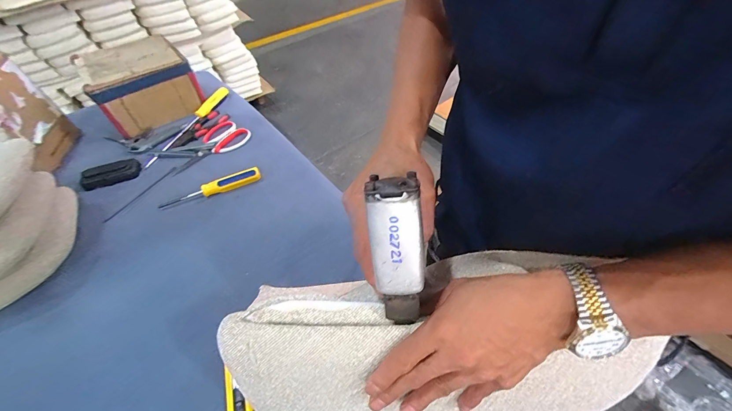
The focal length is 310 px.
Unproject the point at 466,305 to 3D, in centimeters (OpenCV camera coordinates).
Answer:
(7.9, 7.8, 24.4)

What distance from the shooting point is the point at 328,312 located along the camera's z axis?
28.1cm

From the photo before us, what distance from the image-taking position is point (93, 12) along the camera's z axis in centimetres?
140.6

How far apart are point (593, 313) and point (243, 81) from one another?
2142 millimetres

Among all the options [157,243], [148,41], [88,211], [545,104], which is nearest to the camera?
[545,104]

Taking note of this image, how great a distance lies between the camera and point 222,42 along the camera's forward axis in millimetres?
1728

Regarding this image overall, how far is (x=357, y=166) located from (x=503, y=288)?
1.551 metres

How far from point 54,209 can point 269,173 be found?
1.138 feet

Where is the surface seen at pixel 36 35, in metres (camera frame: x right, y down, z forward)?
(-1.475, -0.761, 1.400)

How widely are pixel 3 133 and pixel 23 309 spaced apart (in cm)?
29.8

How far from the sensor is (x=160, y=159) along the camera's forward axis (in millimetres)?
706

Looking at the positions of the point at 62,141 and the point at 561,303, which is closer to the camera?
the point at 561,303

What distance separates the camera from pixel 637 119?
17.1 centimetres

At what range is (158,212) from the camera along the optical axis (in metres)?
0.605

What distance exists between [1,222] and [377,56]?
7.485 ft

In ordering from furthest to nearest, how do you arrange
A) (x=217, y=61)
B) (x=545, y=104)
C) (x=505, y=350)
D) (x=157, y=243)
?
(x=217, y=61)
(x=157, y=243)
(x=505, y=350)
(x=545, y=104)

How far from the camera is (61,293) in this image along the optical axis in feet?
1.646

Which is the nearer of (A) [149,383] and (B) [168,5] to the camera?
(A) [149,383]

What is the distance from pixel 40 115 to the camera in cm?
69.2

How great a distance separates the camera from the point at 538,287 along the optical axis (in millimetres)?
234

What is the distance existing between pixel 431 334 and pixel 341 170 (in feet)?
5.016

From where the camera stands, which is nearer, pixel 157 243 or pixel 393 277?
pixel 393 277

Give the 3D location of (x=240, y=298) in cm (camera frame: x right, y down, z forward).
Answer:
(-20.4, 15.1, 50.7)
